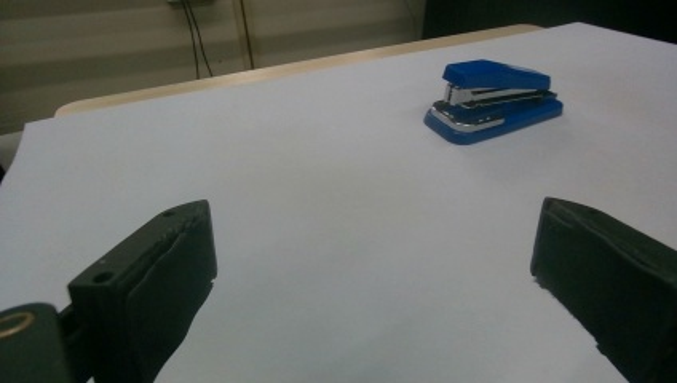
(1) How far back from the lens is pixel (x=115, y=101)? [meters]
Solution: 0.424 m
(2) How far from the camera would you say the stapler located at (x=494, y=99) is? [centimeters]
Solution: 30.6 cm
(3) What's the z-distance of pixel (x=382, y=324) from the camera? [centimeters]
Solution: 17.1 cm
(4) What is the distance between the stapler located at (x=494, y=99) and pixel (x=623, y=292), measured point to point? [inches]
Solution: 10.7 in
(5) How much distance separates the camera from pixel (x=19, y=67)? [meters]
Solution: 1.079 m
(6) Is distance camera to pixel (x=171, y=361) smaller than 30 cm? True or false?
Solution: true
